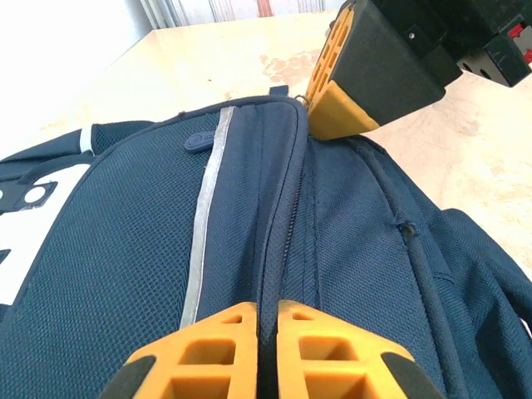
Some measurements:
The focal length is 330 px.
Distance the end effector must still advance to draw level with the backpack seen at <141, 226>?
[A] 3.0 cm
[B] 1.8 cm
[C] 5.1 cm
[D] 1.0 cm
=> [C] 5.1 cm
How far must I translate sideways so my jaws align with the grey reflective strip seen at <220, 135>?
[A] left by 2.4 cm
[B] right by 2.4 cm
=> [A] left by 2.4 cm
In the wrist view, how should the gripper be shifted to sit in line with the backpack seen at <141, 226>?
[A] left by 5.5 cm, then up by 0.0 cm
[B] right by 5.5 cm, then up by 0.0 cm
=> [A] left by 5.5 cm, then up by 0.0 cm
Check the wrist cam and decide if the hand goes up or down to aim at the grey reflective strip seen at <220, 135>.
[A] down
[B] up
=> [B] up
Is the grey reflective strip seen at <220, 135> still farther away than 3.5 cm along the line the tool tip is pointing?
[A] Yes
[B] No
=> [A] Yes
